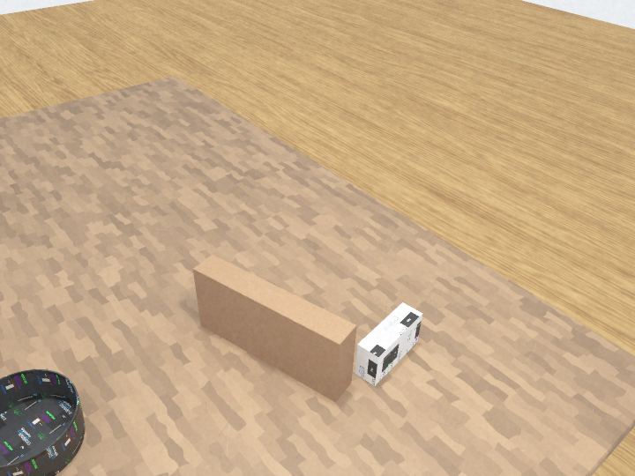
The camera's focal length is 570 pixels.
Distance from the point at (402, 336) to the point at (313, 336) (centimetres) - 14 cm
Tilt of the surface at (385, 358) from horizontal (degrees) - 90°
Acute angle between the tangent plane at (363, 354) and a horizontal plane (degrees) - 90°
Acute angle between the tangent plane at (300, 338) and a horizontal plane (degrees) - 90°
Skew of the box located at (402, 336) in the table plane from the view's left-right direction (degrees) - 50°
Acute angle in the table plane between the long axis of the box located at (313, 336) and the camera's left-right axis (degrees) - 34°
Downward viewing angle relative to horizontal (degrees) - 37°
